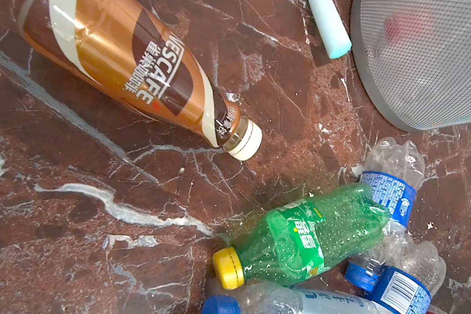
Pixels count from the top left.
Suppose this photo were printed on window glass so it reads correctly from indoors. Seen from indoors, is the green bottle near (x=326, y=228) to the left or right of the white cap near (x=248, y=145)? Answer: right
To find the green bottle near (x=326, y=228) in the image after spotting the white cap near (x=248, y=145), should I look left or right? Answer: right
